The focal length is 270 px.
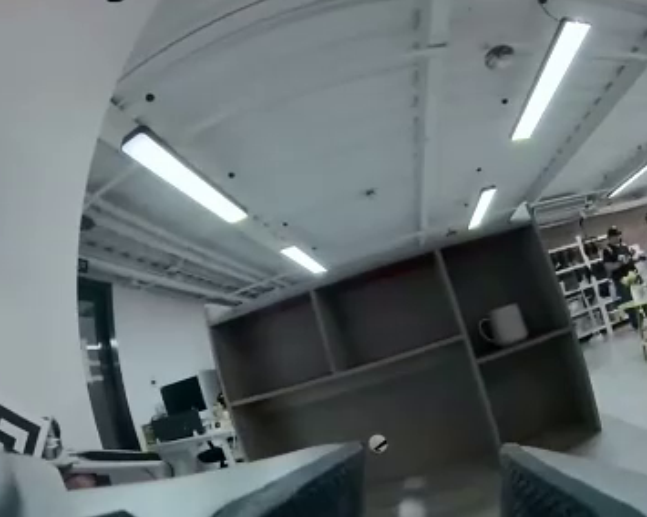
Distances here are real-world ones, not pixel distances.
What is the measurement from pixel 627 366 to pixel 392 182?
3.416 metres

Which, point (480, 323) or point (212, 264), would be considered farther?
point (212, 264)

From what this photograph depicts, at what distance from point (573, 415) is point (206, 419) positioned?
316.0cm

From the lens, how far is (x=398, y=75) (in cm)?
189.0

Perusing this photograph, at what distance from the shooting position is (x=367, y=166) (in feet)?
9.443

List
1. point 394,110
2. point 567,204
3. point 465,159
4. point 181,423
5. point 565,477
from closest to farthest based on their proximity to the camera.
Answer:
point 565,477, point 394,110, point 181,423, point 465,159, point 567,204

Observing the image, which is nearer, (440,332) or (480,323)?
(480,323)

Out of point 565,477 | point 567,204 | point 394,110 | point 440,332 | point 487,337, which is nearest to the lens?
point 565,477

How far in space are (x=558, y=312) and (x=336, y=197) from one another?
3.003m

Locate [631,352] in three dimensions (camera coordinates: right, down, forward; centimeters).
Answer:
(341.4, 96.0, 168.0)

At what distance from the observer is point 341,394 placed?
69.7 centimetres

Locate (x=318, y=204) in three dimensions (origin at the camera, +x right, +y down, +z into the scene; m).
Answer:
(-0.074, -0.634, 3.406)

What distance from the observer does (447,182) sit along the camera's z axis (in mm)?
3266

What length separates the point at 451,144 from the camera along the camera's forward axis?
8.546 feet

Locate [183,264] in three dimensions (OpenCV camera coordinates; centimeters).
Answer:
(-190.5, 4.2, 387.3)

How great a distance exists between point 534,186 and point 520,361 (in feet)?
13.607

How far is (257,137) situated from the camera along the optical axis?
2.310 meters

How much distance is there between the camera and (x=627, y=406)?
977 millimetres

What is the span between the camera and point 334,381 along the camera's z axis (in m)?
0.705

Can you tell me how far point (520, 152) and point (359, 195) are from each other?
2052 millimetres

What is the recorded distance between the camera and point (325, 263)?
4911 millimetres

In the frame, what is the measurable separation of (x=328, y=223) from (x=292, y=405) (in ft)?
10.674

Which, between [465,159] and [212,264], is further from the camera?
[212,264]
